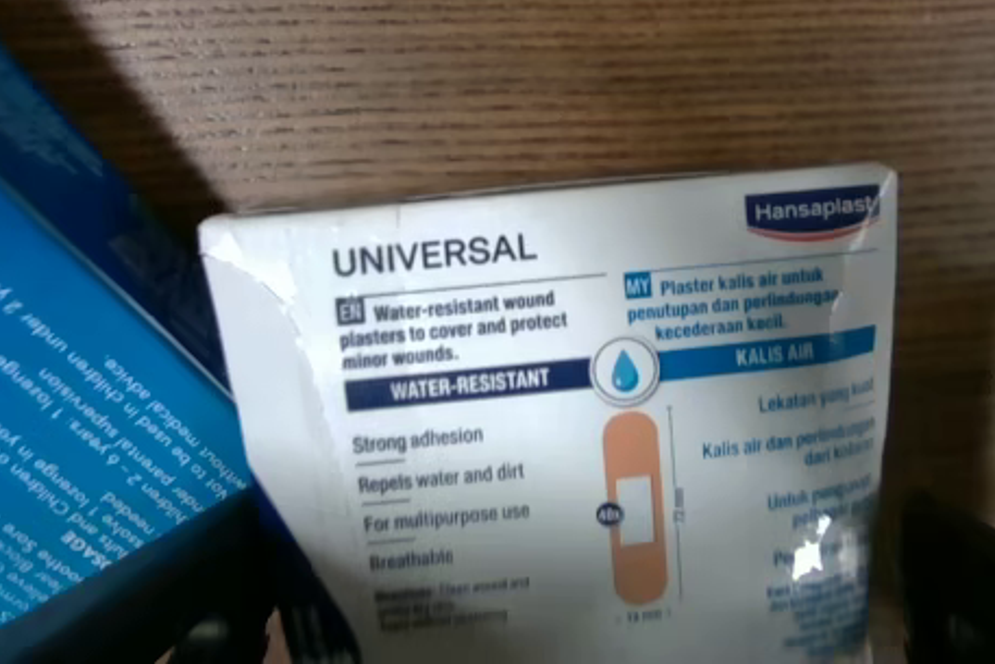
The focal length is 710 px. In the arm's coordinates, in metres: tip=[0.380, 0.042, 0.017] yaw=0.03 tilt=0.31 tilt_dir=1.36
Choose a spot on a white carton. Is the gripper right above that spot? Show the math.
White carton: pixel (562, 373)
Where the gripper would land: (585, 524)
Gap right in the picture ≈ -0.003 m
Gap up in the picture ≈ 0.024 m
Picture right, in the arm's axes = (cos(yaw), sin(yaw)) = (cos(0.03), sin(0.03)) = (1.000, 0.030)
Picture up, in the arm's axes = (-sin(yaw), cos(yaw)) = (-0.030, 1.000)
Move = gap right * picture right + gap up * picture up = -0.003 * (1.000, 0.030) + 0.024 * (-0.030, 1.000) = (-0.004, 0.024) m
Target = tip + move = (0.380, 0.042) + (-0.004, 0.024) = (0.376, 0.066) m
Length of the move = sqrt((-0.004)^2 + 0.024^2) = 0.024 m
Lined up (within 0.02 m)? 0.024 >= 0.02, so no
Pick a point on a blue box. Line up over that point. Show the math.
Blue box: pixel (70, 438)
Where the gripper would land: (585, 524)
Gap right in the picture ≈ -0.066 m
Gap up in the picture ≈ 0.013 m
Picture right, in the arm's axes = (cos(yaw), sin(yaw)) = (cos(0.03), sin(0.03)) = (1.000, 0.030)
Picture up, in the arm's axes = (-sin(yaw), cos(yaw)) = (-0.030, 1.000)
Move = gap right * picture right + gap up * picture up = -0.066 * (1.000, 0.030) + 0.013 * (-0.030, 1.000) = (-0.066, 0.011) m
Target = tip + move = (0.380, 0.042) + (-0.066, 0.011) = (0.314, 0.053) m
Length of the move = sqrt((-0.066)^2 + 0.011^2) = 0.067 m
Lined up already (within 0.02 m)? 0.067 >= 0.02, so no
